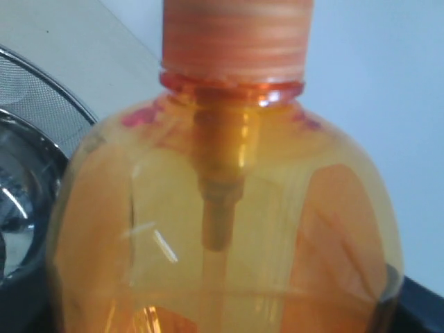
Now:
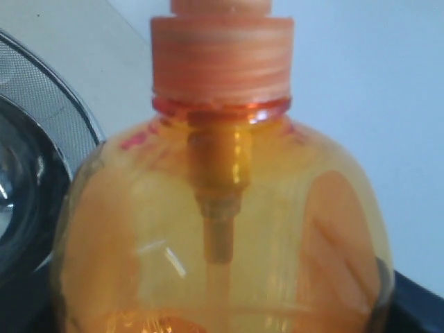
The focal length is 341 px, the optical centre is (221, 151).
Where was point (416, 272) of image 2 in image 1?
[417, 270]
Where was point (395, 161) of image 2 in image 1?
[394, 159]
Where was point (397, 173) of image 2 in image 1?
[396, 171]
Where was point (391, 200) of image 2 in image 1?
[391, 198]
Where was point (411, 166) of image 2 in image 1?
[410, 164]
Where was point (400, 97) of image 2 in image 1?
[398, 95]
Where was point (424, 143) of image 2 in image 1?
[422, 140]
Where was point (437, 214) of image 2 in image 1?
[437, 211]
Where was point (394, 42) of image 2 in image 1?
[391, 41]
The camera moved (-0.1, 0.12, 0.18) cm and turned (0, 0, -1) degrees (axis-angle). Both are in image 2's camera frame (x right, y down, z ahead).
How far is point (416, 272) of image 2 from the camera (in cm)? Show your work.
In image 1: (417, 270)
Lens distortion: small
With the camera's turn undone = (417, 270) rotated by (0, 0, 1) degrees = (415, 273)
Shift in x = 415 − 416 = -1 px, too small to triangulate
Depth by eye ≈ 52.9 cm
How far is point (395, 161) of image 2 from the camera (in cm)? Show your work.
In image 1: (394, 159)
Lens distortion: small
With the camera's turn undone = (394, 159) rotated by (0, 0, 1) degrees = (394, 162)
Shift in x = 394 − 395 = -1 px, too small to triangulate
Depth by eye ≈ 49.8 cm
